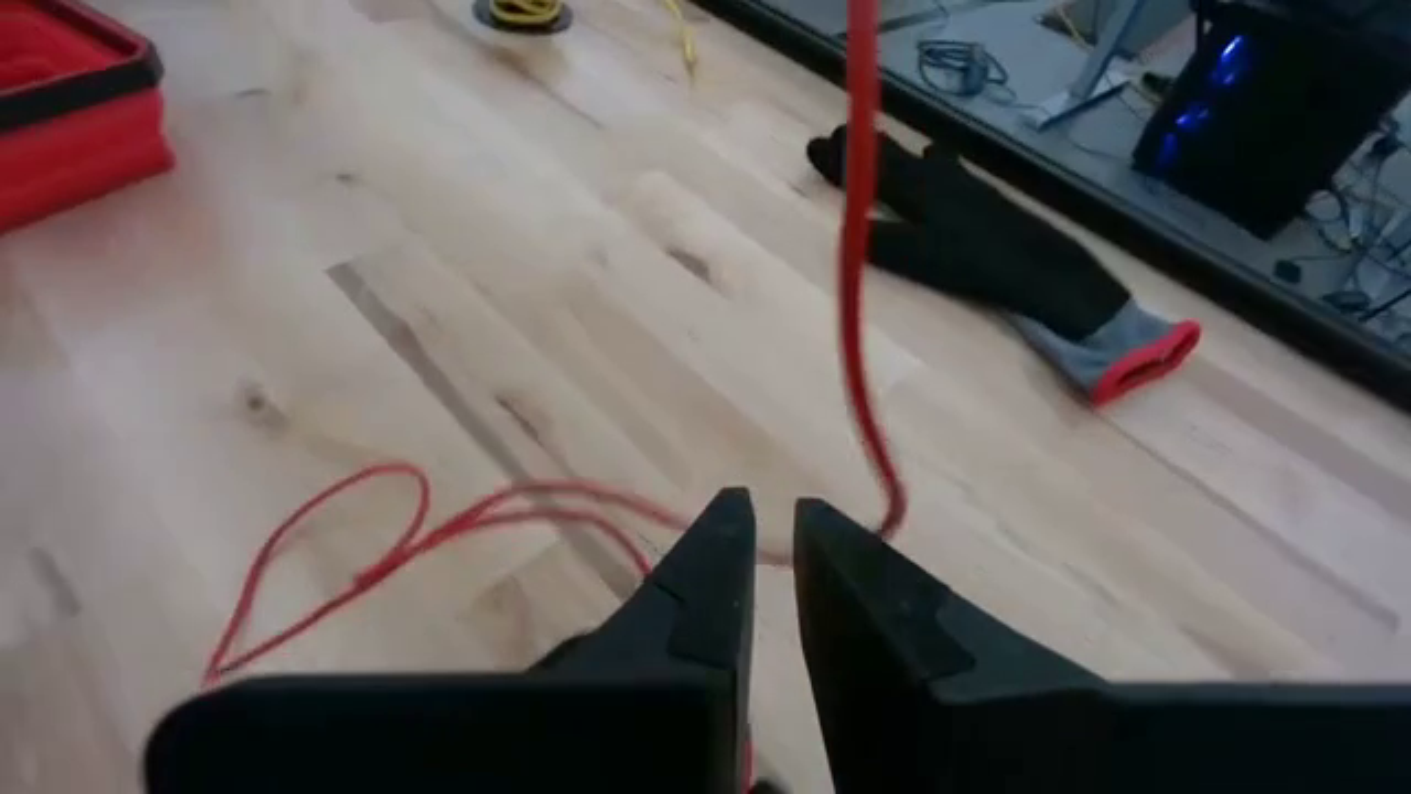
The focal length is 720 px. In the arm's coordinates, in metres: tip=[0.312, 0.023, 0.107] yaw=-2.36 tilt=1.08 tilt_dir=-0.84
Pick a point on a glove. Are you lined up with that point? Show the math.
Glove: at (966, 243)
Spot straight below the gripper: (707, 748)
Offset right in the image: about 0.128 m
Offset up in the image: about 0.239 m
Image right, in the arm's axes = (cos(yaw), sin(yaw)) = (cos(-2.36), sin(-2.36)) = (-0.710, -0.704)
Image up, in the arm's axes = (-sin(yaw), cos(yaw)) = (0.704, -0.710)
Move = offset right * image right + offset up * image up = 0.128 * (-0.710, -0.704) + 0.239 * (0.704, -0.710) = (0.077, -0.260) m
Target = tip + move = (0.312, 0.023) + (0.077, -0.260) = (0.389, -0.237) m
Distance to move = sqrt(0.077^2 + (-0.260)^2) = 0.271 m
Lined up (within 0.02 m)? 0.271 >= 0.02, so no
